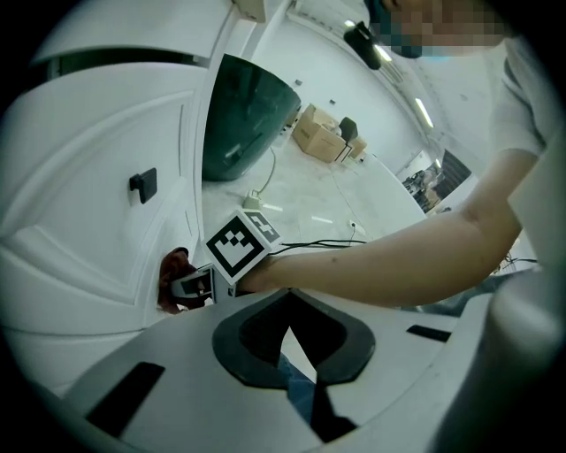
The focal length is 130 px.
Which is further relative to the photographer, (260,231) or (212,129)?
(212,129)

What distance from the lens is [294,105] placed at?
417 mm

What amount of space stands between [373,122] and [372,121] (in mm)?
45

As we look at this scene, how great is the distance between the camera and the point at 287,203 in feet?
3.392

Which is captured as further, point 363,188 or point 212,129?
point 363,188

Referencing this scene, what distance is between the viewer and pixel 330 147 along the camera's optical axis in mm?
1887

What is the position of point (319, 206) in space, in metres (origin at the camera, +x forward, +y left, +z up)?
(1.205, -0.308, 0.171)

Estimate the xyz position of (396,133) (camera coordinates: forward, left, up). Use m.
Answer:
(3.363, -3.918, 3.275)

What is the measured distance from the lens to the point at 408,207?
155.7cm

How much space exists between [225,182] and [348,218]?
1.195 metres

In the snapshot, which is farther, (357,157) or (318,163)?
(357,157)

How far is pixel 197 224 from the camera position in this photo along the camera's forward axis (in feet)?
1.277

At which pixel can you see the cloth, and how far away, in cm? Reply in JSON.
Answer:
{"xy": [170, 275], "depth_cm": 16.5}

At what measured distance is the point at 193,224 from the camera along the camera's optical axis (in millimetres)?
337

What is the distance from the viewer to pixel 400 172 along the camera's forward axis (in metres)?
4.287

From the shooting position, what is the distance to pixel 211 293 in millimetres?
150

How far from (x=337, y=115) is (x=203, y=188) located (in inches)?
173.64

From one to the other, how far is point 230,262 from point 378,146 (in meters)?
5.735
